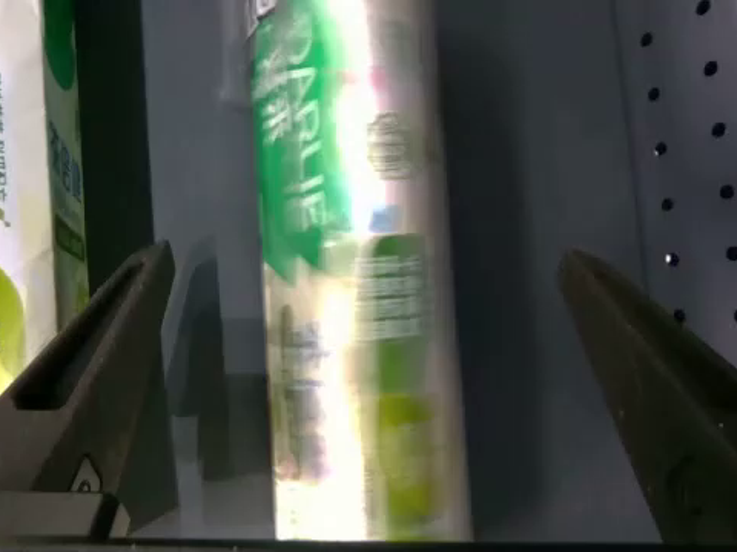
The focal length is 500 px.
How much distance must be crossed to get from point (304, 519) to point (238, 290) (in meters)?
0.08

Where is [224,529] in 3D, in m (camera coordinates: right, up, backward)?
(-0.049, -0.087, -0.169)

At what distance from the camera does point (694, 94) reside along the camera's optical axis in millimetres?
217

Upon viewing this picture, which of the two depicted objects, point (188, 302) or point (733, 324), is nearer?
point (188, 302)

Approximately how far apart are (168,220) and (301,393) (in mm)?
87

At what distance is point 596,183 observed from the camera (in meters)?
0.25

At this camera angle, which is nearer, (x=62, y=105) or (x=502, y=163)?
(x=62, y=105)

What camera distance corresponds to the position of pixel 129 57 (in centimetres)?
17.3

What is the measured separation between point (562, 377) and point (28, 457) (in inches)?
8.61

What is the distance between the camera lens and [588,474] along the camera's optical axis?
0.756 feet

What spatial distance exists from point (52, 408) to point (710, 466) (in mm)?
100

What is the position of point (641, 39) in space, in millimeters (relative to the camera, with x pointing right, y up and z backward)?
(123, 108, -235)

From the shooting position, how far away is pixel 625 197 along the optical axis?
250mm

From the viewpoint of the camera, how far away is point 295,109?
0.13 metres

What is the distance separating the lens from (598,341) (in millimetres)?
105

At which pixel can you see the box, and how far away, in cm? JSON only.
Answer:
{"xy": [352, 307], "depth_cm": 12.3}

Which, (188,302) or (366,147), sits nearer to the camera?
(366,147)

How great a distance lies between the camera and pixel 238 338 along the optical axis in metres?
0.18
